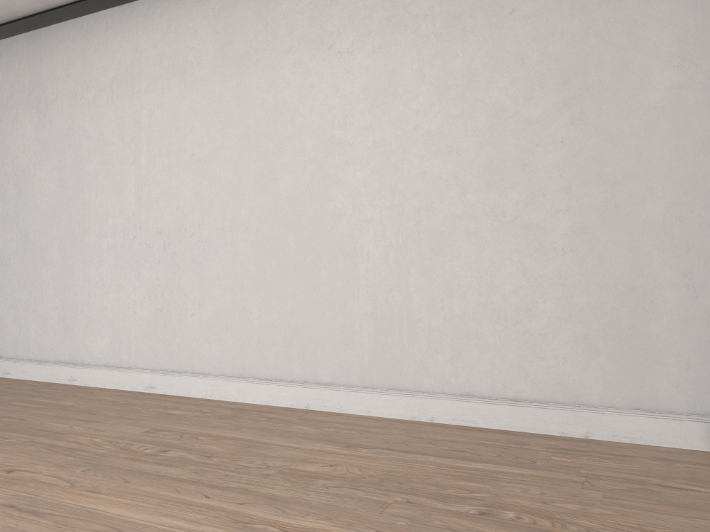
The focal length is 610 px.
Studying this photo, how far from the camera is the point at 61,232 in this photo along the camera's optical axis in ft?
13.7

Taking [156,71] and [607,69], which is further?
[156,71]

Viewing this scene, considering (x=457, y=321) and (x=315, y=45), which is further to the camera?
(x=315, y=45)

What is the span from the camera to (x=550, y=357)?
8.92 feet

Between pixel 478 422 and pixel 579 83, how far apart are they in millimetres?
1579

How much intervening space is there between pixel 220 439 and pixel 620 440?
1690mm

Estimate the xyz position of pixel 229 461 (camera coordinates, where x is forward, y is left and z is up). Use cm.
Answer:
(234, 48, -73)

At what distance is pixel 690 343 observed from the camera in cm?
247

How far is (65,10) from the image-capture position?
13.1ft

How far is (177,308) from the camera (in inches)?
146

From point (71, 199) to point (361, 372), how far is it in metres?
2.39

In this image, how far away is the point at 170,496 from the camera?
6.48 feet

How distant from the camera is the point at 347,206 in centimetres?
318

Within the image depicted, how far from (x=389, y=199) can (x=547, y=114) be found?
0.83 m

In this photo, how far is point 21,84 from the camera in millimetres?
4369

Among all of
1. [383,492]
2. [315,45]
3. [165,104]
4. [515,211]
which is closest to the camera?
[383,492]

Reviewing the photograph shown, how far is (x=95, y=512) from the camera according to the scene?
184cm

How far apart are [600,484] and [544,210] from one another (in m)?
1.19

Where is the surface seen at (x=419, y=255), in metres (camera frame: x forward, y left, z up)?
(3.00, -0.32, 0.08)

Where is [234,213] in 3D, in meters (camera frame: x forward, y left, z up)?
(3.51, 0.69, 0.33)

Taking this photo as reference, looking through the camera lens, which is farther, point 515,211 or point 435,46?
point 435,46

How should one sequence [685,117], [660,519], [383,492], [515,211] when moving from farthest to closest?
1. [515,211]
2. [685,117]
3. [383,492]
4. [660,519]

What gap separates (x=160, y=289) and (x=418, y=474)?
2.21 meters
